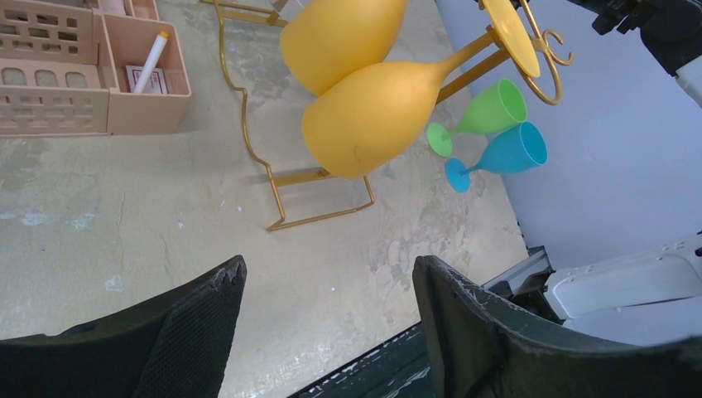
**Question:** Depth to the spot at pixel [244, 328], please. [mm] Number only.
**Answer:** 407

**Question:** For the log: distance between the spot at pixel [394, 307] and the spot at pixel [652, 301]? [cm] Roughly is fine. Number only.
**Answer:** 33

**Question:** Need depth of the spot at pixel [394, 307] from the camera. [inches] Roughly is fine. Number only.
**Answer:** 21

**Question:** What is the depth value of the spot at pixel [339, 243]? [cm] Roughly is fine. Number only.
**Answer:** 52

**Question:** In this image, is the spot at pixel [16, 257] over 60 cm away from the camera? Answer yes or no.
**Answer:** no

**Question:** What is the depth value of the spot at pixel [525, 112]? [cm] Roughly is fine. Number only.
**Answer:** 61

